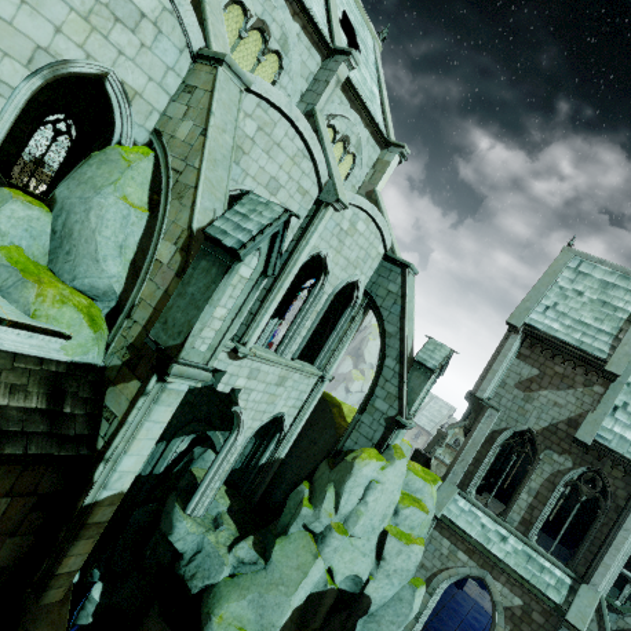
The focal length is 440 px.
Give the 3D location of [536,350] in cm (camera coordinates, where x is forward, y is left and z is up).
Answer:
(2061, -1094, -173)

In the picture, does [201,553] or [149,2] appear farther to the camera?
[201,553]

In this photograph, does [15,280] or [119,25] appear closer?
[15,280]

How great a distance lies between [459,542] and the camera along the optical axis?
19.4 m

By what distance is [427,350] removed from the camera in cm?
1834

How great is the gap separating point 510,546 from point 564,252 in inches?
596

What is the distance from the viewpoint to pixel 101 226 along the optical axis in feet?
31.8

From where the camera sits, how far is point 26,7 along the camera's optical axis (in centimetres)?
857

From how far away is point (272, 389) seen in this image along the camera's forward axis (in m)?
18.3

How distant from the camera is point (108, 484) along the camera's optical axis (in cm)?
848

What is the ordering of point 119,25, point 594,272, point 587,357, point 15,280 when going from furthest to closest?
point 594,272, point 587,357, point 119,25, point 15,280

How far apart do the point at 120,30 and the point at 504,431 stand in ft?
66.7

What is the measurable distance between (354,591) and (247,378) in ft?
31.2

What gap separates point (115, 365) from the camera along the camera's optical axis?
9.15 meters

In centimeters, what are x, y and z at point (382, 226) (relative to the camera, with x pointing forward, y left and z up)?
(1900, -298, 385)

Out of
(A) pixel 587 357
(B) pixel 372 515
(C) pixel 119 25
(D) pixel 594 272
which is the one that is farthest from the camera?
(D) pixel 594 272

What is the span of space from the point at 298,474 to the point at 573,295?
1620 cm

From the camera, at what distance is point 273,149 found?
13579mm

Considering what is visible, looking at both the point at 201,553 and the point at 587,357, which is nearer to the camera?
the point at 201,553

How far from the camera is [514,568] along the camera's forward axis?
1781 centimetres

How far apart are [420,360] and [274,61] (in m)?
14.0

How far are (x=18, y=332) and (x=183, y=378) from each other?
2.78m

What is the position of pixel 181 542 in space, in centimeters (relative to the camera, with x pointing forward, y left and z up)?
(1787, 518, -894)
